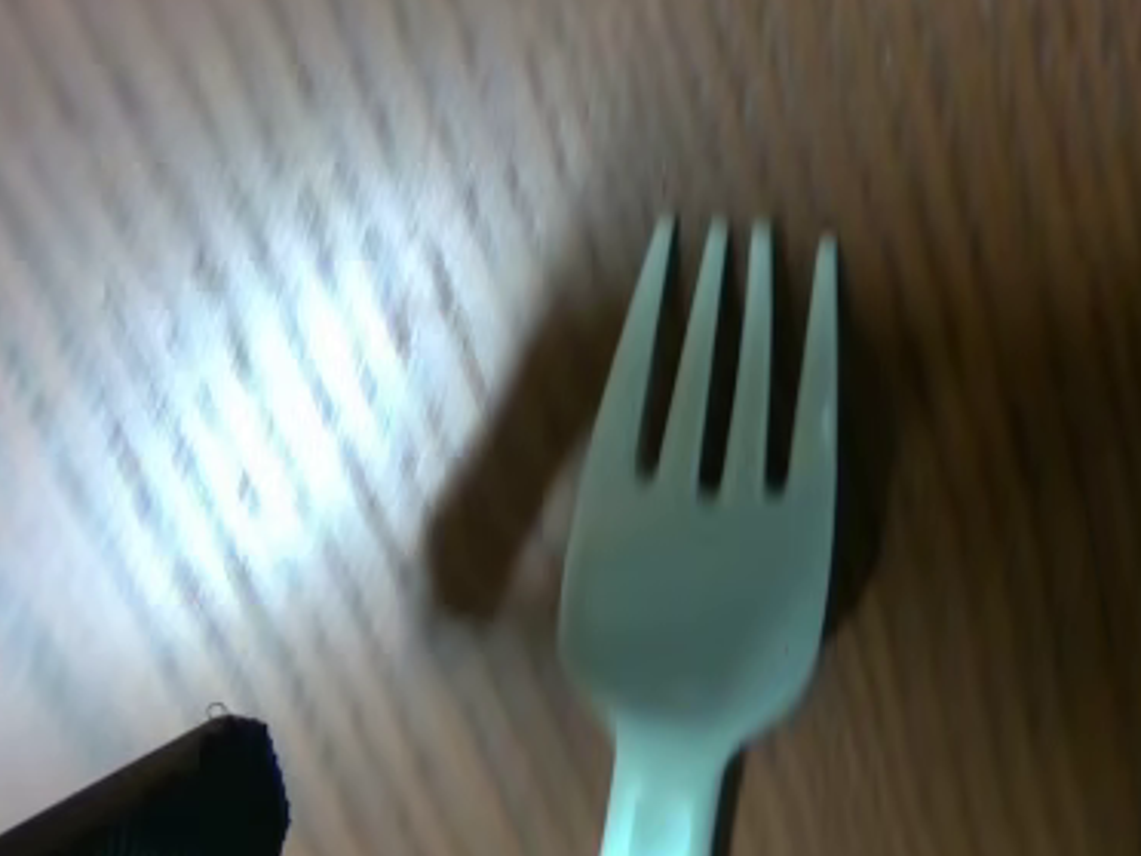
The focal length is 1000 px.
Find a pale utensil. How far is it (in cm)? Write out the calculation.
Position in the image: (694, 590)
Opposite edges: (566, 585), (822, 612)
Size in pixels = sqrt((822 - 566)^2 + (612 - 585)^2) = 257 px
True size ≈ 2.5 cm
Distance = focal length * true size / size in pixels = 1000 * 2.5 / 257 = 9.7 cm
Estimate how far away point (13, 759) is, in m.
0.126
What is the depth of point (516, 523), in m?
0.108
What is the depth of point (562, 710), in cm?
11.6
